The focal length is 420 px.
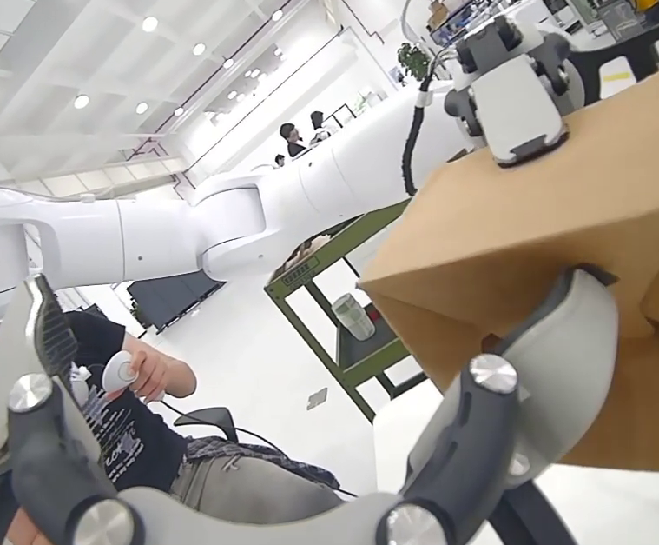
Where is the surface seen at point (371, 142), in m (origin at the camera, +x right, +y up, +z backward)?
(0.030, 0.105, -0.343)

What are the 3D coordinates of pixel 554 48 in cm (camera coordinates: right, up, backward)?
(8.5, 8.5, -16.2)

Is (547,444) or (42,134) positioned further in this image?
(42,134)

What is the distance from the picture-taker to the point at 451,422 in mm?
79

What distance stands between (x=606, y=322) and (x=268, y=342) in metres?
3.62

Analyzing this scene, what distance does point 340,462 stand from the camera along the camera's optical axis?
1.73m

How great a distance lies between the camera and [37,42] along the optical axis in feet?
12.21

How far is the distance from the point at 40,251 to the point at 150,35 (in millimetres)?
5887

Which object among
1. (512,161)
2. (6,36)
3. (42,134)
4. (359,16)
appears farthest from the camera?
(359,16)

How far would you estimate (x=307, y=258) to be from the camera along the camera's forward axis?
1020mm

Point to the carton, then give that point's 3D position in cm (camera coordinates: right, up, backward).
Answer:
(571,223), at (5.3, 1.1, -9.7)

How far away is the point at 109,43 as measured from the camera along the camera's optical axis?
4.55 metres

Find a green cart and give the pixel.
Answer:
(352, 243)

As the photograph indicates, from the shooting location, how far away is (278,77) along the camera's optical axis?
5.89m

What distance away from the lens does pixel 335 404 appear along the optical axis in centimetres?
213.9

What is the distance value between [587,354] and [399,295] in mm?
53

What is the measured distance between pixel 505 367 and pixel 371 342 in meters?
1.24

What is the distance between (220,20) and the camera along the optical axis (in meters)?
5.70

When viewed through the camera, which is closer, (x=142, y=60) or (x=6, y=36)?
(x=6, y=36)
